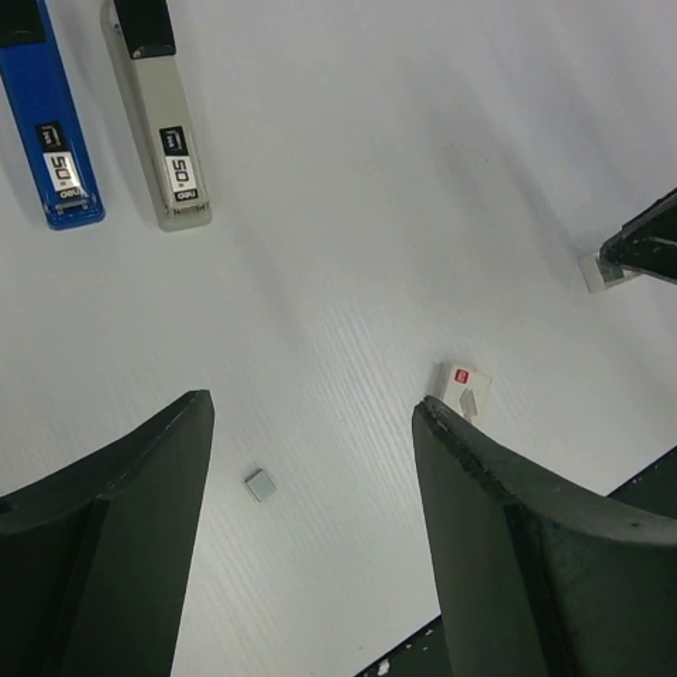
Work out how far the blue stapler seen at <47, 127> is from the camera's viewpoint.
(A) 55.4cm (B) 28.5cm (C) 210.0cm (D) 107.9cm
Answer: (B)
From fingertips to the staples seen at <260, 487>, what's the distance?
(A) 19.5cm (B) 11.7cm (C) 32.4cm (D) 7.0cm
Answer: (A)
Would you need to slide right to line up with the blue stapler seen at <47, 127>?
(A) No (B) Yes
Answer: (A)
